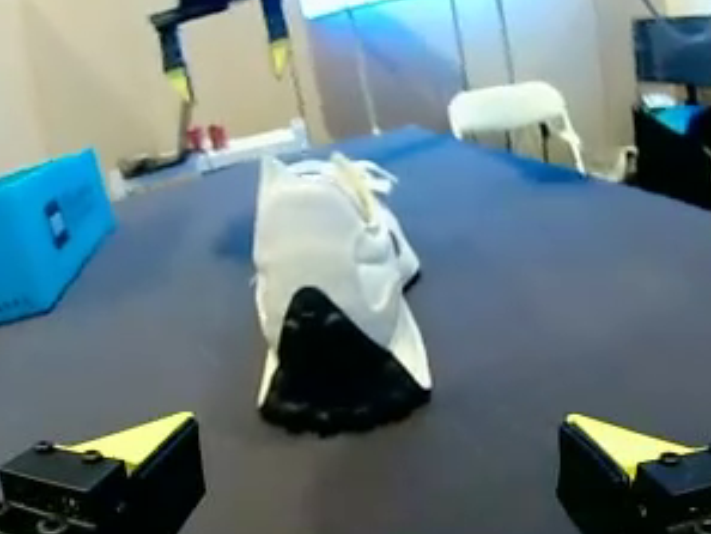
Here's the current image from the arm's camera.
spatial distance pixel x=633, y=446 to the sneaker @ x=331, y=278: 0.16 meters
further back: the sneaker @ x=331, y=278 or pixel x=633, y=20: pixel x=633, y=20
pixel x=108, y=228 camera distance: 0.75 meters
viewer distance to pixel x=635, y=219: 0.42 meters
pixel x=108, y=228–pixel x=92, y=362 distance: 0.46 meters
